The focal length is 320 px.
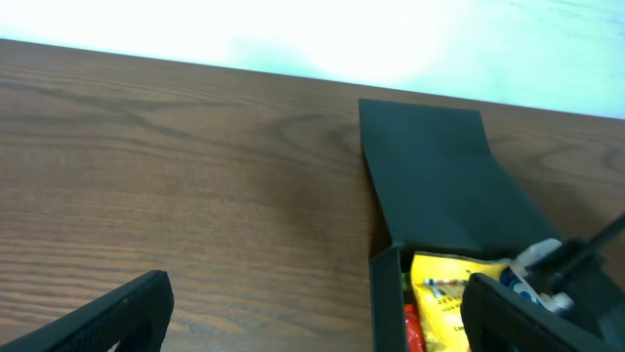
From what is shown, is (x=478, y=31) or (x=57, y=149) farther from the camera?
(x=478, y=31)

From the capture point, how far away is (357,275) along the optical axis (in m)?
0.373

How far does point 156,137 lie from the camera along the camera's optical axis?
409mm

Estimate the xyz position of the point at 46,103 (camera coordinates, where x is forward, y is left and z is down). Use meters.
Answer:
(0.408, 0.350, -0.095)

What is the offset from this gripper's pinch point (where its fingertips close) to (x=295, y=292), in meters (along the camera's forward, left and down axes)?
(0.259, 0.021, 0.097)

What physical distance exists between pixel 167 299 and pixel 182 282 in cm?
27.8

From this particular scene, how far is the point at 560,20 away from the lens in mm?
429

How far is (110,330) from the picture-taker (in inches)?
2.72

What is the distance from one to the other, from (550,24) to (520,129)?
15.2 cm

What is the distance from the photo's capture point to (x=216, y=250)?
0.361 meters

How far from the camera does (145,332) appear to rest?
3.27 inches

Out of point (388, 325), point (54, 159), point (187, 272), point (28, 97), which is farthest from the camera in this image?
point (28, 97)

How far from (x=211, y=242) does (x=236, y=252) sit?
0.032m

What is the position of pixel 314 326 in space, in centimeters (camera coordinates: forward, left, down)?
(34.3, 0.0, 16.2)

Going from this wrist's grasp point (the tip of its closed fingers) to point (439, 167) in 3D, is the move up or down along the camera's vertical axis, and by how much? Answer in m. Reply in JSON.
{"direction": "up", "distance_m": 0.045}

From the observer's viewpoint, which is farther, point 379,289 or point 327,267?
point 327,267

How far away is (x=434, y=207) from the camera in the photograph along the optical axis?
1.185 ft

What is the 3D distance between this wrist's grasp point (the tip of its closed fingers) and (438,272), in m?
0.247

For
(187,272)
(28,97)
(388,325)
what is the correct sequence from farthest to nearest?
(28,97) > (187,272) > (388,325)

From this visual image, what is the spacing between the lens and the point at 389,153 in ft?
1.419

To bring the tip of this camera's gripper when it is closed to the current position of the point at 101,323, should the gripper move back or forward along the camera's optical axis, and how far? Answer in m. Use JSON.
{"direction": "back", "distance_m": 0.029}

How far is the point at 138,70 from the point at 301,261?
35.3cm

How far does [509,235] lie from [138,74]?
51.7 centimetres

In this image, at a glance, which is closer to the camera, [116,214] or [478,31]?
[116,214]

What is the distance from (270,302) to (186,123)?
0.835 feet

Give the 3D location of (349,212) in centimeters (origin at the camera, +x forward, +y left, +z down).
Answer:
(40.4, -4.3, 4.6)

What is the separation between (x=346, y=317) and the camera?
35.2 cm
